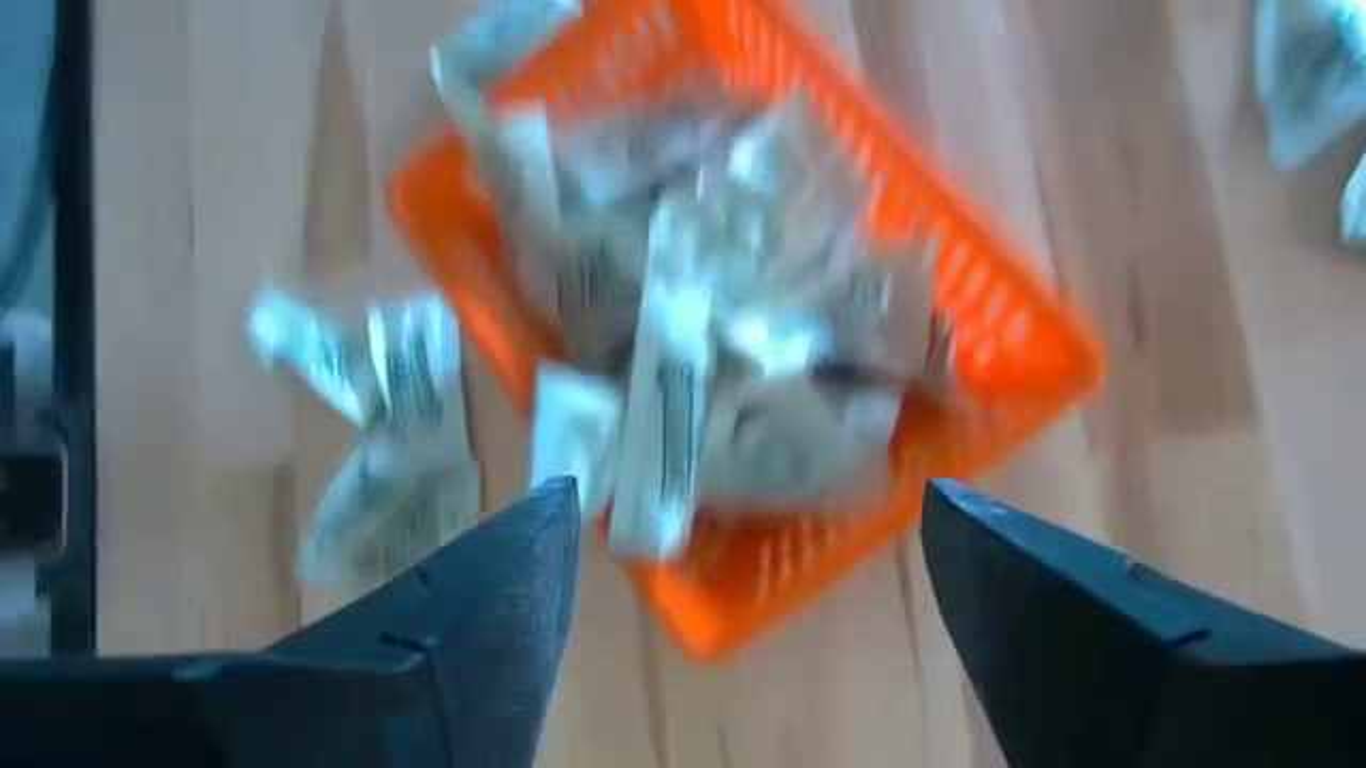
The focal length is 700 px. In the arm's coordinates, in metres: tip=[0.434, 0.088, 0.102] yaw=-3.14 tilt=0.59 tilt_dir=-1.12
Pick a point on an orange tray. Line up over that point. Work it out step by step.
Orange tray: at (760, 564)
Spot straight below the gripper: (813, 504)
Error right in the picture ≈ -0.015 m
Error up in the picture ≈ -0.015 m
Picture right, in the arm's axes = (cos(yaw), sin(yaw)) = (cos(-3.14), sin(-3.14)) = (-1.000, -0.002)
Picture up, in the arm's axes = (-sin(yaw), cos(yaw)) = (0.002, -1.000)
Move = error right * picture right + error up * picture up = -0.015 * (-1.000, -0.002) + (-0.015) * (0.002, -1.000) = (0.015, 0.015) m
Target = tip + move = (0.434, 0.088) + (0.015, 0.015) = (0.449, 0.103) m
Length of the move = sqrt(0.015^2 + 0.015^2) = 0.021 m
Already lined up (within 0.02 m)? 0.021 >= 0.02, so no
